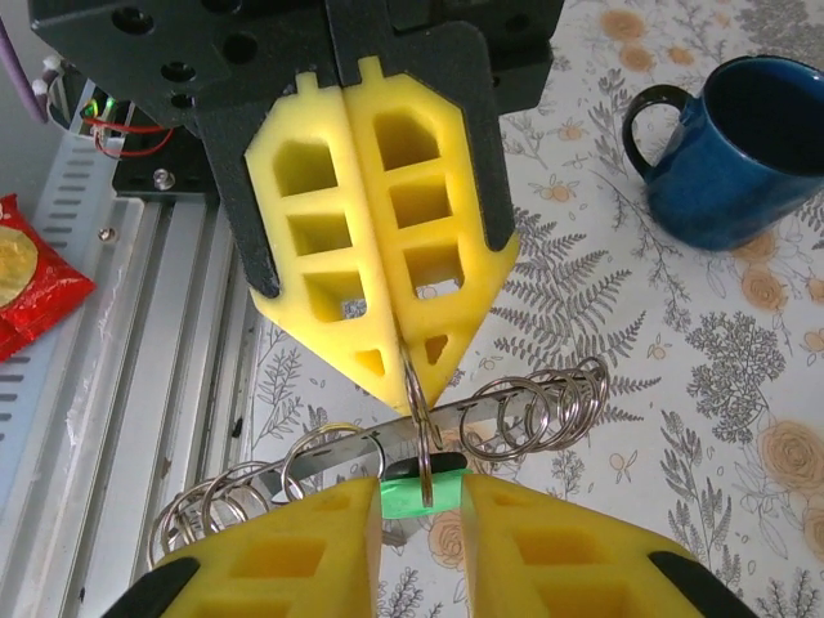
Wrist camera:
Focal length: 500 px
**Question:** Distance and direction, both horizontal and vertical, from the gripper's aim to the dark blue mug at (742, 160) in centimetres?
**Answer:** Right by 17.2 centimetres, up by 3.2 centimetres.

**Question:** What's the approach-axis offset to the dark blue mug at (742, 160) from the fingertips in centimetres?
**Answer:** Around 19.9 centimetres.

